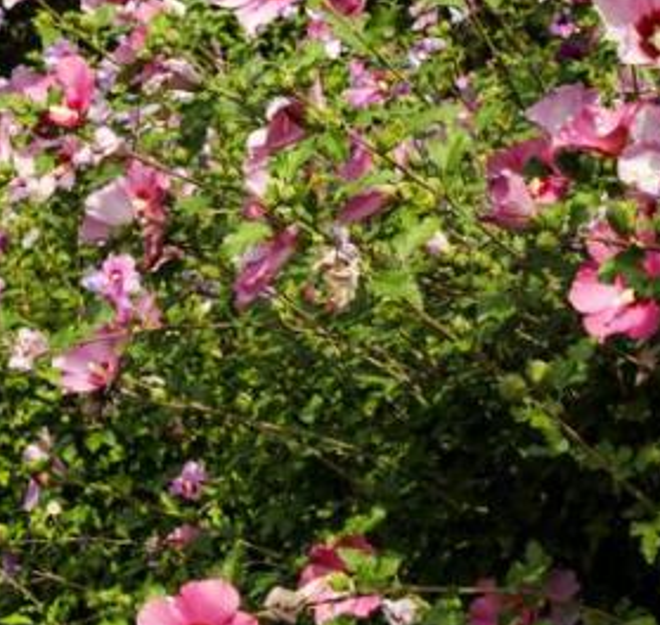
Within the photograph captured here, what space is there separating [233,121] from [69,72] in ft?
0.81

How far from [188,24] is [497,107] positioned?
1.98 feet

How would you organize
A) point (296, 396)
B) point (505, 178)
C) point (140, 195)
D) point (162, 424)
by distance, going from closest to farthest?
point (505, 178)
point (140, 195)
point (296, 396)
point (162, 424)

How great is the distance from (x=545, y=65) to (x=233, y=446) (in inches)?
37.5

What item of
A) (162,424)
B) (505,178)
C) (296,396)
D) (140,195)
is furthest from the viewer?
(162,424)

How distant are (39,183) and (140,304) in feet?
1.00

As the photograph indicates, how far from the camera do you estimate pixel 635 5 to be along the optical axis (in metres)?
1.69

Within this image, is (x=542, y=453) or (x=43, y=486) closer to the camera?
(x=542, y=453)

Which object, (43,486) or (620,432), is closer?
(620,432)

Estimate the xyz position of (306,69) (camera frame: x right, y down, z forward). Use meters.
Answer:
(-0.03, -0.29, 2.10)

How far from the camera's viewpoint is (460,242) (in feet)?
7.22

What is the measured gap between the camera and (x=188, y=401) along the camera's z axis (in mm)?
2602

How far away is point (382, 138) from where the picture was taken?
2025 millimetres

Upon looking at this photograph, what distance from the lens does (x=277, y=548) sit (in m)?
2.83

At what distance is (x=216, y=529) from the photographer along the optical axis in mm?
2727

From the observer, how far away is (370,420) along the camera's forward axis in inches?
99.9

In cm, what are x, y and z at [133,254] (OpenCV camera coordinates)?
(-36, -11, 333)

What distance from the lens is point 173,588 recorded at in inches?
117

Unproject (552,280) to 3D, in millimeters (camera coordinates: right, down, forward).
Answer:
(256, -36, 2021)

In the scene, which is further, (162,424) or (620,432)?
(162,424)

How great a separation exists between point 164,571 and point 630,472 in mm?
1357

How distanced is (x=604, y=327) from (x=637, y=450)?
0.35 meters

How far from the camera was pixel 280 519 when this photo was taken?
8.37 feet
